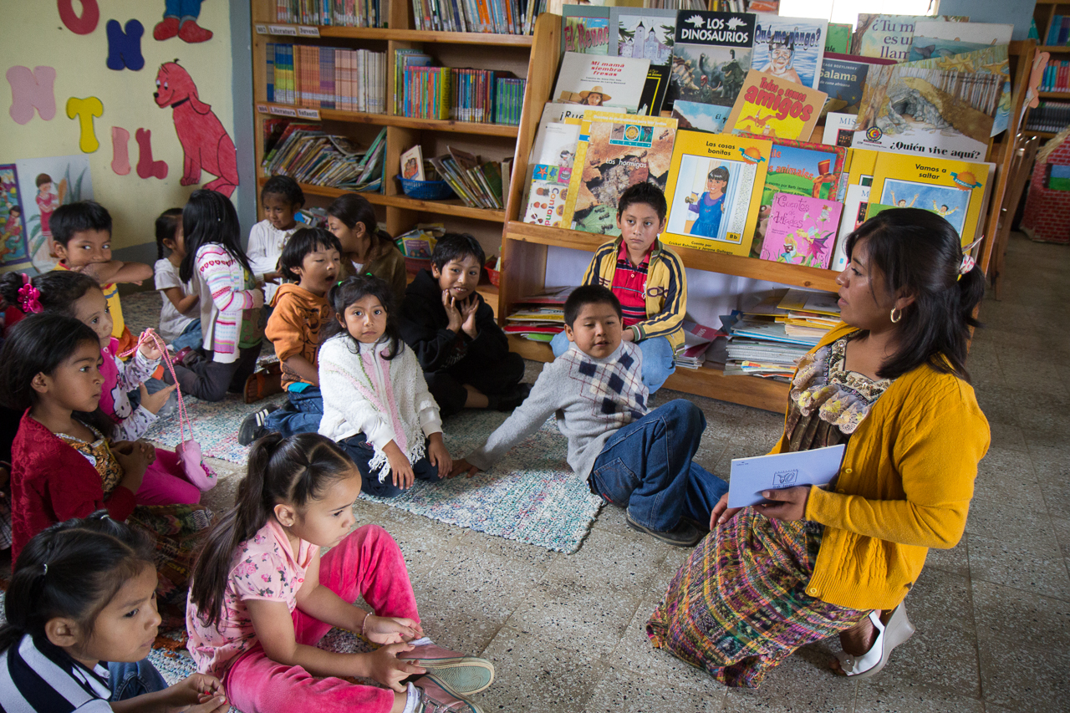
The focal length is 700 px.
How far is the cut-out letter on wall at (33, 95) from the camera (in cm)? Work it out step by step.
Edge pixels: (23, 66), (23, 124)
Real span ≈ 26.5 cm
Span in pixels = 124 − 66 = 58 px
Distance from the camera = focal length × real span ÷ span in pixels = 700 × 26.5 ÷ 58 = 319.8 cm
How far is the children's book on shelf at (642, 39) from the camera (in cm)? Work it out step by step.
Edge pixels: (609, 34), (675, 34)
Real span ≈ 29.0 cm
Span in pixels = 675 − 609 = 66 px
Distance from the camera = focal length × real span ÷ span in pixels = 700 × 29.0 ÷ 66 = 307.6 cm
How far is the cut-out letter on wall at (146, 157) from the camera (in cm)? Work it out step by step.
Edge pixels: (147, 128), (148, 178)
Real span ≈ 26.4 cm
Span in pixels = √((148 − 147)² + (178 − 128)²) = 50 px
Distance from the camera = focal length × real span ÷ span in pixels = 700 × 26.4 ÷ 50 = 369.6 cm
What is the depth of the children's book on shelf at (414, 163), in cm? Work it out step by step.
Edge pixels: (415, 144), (420, 181)
Real span ≈ 19.8 cm
Span in pixels = √((420 − 415)² + (181 − 144)²) = 37 px
Distance from the camera = focal length × real span ÷ span in pixels = 700 × 19.8 ÷ 37 = 374.6 cm
